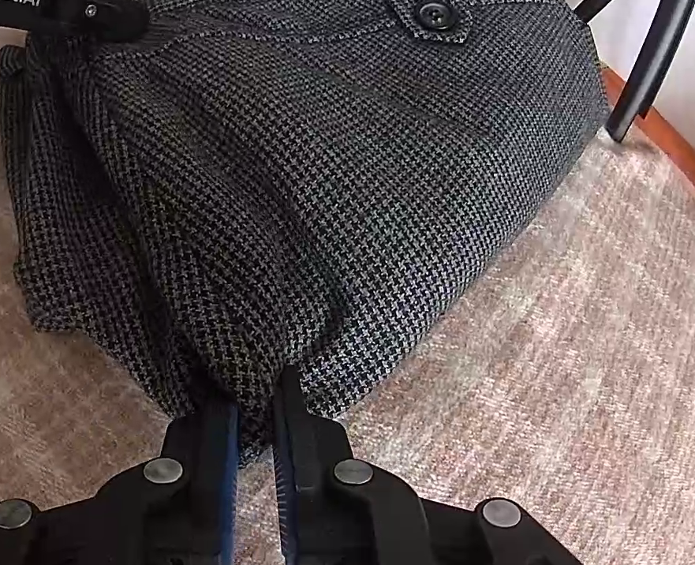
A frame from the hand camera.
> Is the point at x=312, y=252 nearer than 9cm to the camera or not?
No.
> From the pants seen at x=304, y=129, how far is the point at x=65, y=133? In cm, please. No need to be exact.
8cm.
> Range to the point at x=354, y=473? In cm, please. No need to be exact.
8cm.
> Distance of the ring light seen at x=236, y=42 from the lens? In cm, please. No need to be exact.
Can't see any ring light.
